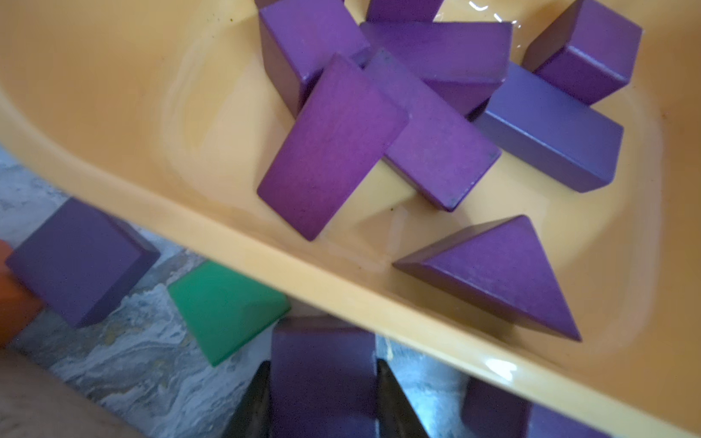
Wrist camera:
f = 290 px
Any idea how far the green wedge at pixel 224,309 is from the bin at pixel 49,68? (in inches)
Answer: Around 2.9 in.
Tell me the distance from the viewpoint to the green wedge at pixel 224,309. (in inches)
Answer: 3.6 in, roughly.
Farther one, the bin at pixel 49,68 or pixel 617,231?
Answer: Pixel 617,231 is further away.
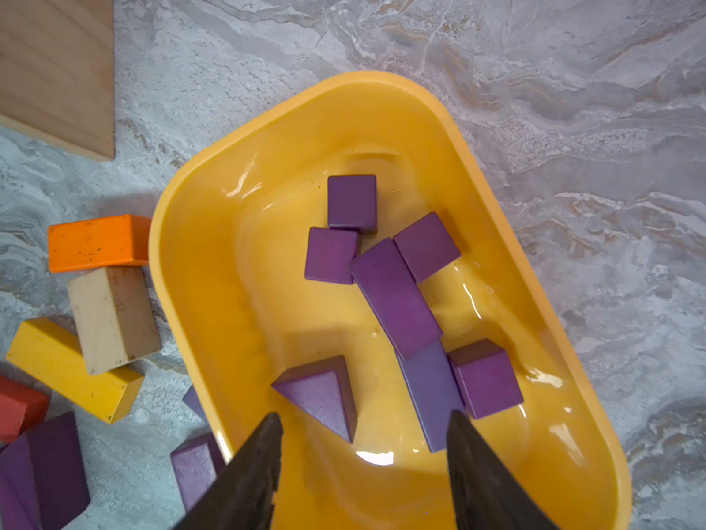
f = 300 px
Any idea how far the bin at pixel 211,298 is from pixel 182,205? (in inches)
Answer: Around 2.0 in.
Tell me the distance from the viewpoint to the bin at pixel 211,298. (in inches)
Answer: 6.9 in, roughly.
Farther one, pixel 182,205 or pixel 123,315?
Answer: Pixel 123,315 is further away.
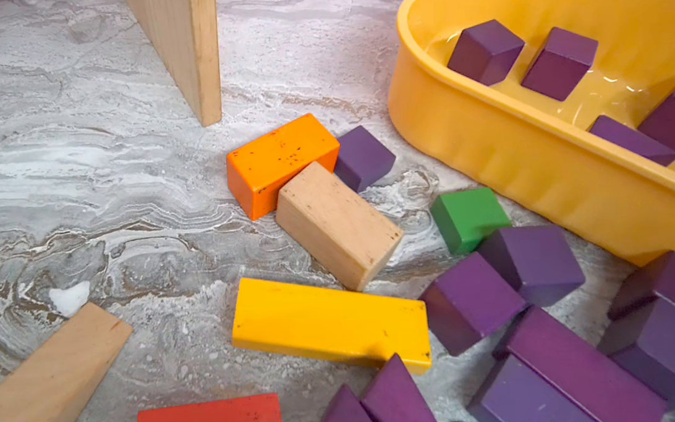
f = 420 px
Any idea how far pixel 243,281 is from the storage bin at pixel 484,179? (in inches)
Answer: Around 6.0 in.
Tell me the distance from the viewpoint to pixel 265,156. (in inches)
Answer: 9.0 in, roughly.
Farther one, the storage bin at pixel 484,179 or pixel 237,299?
Answer: The storage bin at pixel 484,179 is further away.
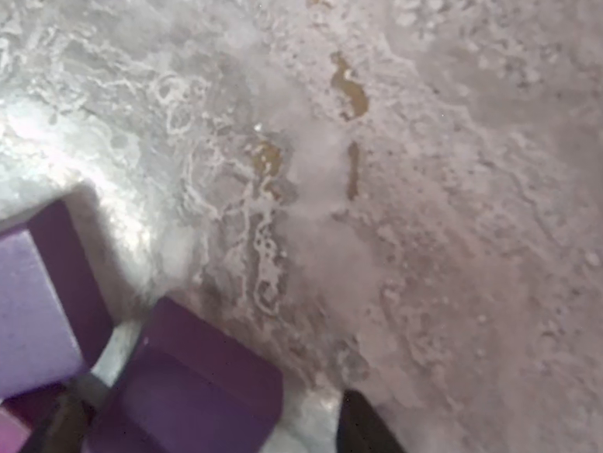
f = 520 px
Any idea how far pixel 588,321 is from pixel 118,101? (in inches)
Answer: Around 3.8 in.
Tell me the distance from the viewpoint to the marble desk at pixel 20,121. (in inches)
Answer: 3.9 in, roughly.
